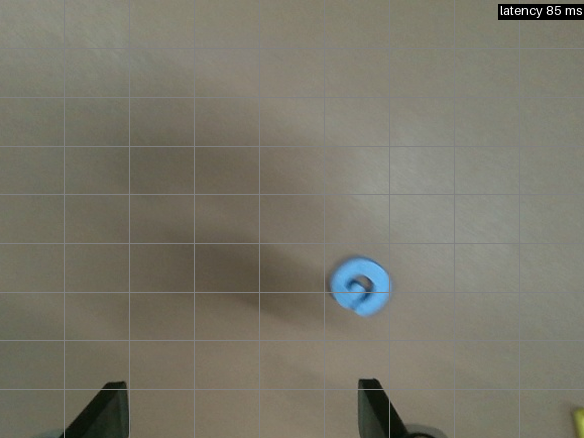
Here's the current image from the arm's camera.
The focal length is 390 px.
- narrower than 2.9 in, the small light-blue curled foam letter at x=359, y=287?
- yes
